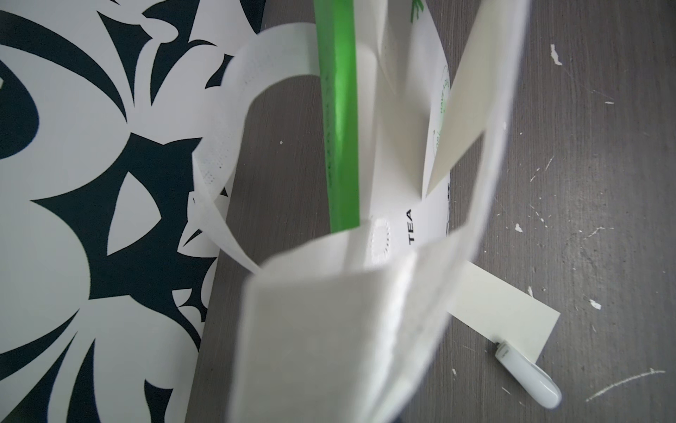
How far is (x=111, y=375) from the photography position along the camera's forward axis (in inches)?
13.57

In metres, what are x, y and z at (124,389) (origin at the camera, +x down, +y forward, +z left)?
(0.263, 0.358, 0.333)

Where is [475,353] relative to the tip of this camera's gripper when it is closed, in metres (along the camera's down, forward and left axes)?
(0.127, 0.204, -0.165)

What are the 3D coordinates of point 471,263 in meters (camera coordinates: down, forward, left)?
(0.076, 0.320, -0.171)

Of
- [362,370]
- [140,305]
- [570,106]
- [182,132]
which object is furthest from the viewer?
[182,132]

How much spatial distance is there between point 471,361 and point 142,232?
508mm

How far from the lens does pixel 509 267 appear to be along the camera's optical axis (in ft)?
0.997

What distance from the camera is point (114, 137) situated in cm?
34.3

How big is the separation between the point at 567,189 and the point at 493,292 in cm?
15.2

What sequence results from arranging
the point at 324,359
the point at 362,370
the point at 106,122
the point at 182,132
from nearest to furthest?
1. the point at 362,370
2. the point at 324,359
3. the point at 106,122
4. the point at 182,132

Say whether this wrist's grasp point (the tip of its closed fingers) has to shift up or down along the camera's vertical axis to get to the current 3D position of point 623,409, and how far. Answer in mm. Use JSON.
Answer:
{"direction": "down", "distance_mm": 152}

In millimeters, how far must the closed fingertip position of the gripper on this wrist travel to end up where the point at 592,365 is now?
340

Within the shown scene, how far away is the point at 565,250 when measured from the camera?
11.32 inches

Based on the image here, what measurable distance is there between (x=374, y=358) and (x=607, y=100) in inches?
16.34

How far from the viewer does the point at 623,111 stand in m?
0.293

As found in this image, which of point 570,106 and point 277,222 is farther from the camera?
point 277,222

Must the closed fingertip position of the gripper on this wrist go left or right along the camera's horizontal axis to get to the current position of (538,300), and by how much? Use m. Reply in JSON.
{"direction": "right", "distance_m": 0.235}

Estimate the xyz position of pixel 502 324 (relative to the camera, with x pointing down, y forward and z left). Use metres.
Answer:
(0.141, 0.295, -0.197)

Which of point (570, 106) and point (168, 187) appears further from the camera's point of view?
point (168, 187)

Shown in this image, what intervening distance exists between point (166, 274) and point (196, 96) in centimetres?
30.9

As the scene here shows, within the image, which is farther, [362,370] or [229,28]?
[229,28]

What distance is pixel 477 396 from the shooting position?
0.290 metres

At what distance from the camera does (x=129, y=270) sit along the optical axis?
1.190 feet

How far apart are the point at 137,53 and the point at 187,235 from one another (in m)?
0.284

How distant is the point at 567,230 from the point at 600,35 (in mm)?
252

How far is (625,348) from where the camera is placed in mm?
255

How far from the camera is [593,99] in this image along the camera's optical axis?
0.306 m
